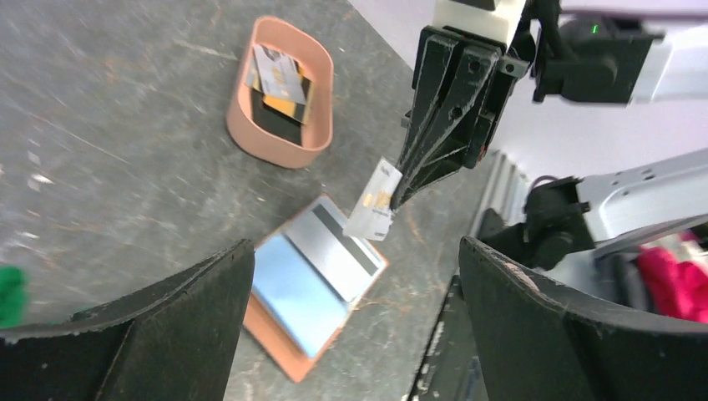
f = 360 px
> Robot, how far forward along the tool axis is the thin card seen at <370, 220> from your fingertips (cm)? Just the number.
7.5
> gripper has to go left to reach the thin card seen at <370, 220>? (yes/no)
no
